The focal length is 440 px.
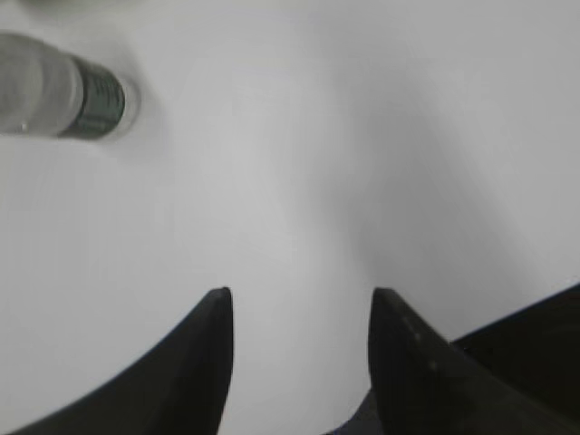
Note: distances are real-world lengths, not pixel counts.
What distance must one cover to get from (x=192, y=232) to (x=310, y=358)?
0.132 m

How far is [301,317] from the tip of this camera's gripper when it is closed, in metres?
0.226

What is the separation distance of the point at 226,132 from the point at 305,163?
64 millimetres

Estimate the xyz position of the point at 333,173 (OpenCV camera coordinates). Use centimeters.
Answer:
(3.2, -2.0, 32.8)

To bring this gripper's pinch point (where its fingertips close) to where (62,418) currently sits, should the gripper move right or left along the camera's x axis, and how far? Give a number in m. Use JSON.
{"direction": "left", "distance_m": 0.035}

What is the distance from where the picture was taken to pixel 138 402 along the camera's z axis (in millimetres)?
69

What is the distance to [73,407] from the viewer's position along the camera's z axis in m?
0.068

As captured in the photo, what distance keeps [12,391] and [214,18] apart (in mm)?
342

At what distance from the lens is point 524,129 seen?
0.311m

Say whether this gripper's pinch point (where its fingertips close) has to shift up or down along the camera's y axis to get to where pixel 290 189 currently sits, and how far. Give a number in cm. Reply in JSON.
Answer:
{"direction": "up", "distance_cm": 4.4}

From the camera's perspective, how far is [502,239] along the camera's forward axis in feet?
1.047

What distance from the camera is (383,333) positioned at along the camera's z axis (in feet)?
0.335

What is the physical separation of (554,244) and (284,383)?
22.2 cm

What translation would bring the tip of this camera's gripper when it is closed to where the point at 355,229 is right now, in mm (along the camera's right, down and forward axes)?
(46, -14, 210)

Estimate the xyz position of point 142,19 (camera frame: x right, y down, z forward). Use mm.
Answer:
(-110, -135, 334)

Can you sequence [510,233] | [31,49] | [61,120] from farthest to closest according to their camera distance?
[510,233]
[61,120]
[31,49]

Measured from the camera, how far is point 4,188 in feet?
1.173

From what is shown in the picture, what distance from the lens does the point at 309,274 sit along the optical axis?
336 millimetres

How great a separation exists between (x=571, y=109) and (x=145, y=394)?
0.333 m

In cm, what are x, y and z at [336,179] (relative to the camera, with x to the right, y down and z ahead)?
(3.4, -1.6, 32.8)

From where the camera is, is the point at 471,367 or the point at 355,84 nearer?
the point at 471,367

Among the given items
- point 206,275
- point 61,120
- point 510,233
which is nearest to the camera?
point 61,120

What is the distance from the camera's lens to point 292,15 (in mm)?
322

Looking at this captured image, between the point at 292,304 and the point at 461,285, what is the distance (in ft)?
0.410

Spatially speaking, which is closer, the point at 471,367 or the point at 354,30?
the point at 471,367

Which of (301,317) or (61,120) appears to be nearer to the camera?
(61,120)

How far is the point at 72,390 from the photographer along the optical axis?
14.34 inches
